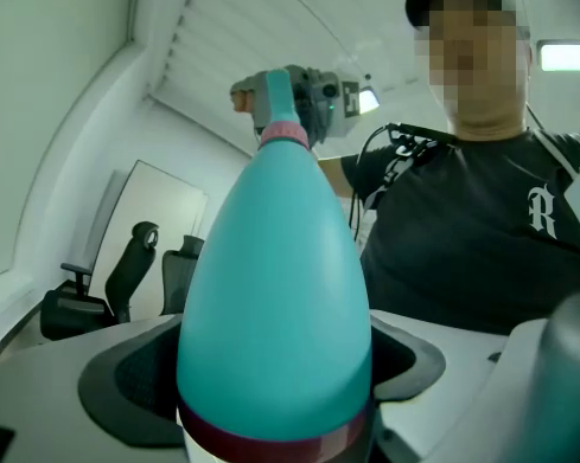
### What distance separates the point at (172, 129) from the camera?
6.5 ft.

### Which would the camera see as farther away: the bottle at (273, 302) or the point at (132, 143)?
The point at (132, 143).

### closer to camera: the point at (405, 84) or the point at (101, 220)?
The point at (405, 84).

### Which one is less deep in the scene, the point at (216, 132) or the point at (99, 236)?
The point at (99, 236).

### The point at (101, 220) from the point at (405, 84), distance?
11.6 ft.

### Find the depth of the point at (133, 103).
4.5 ft.

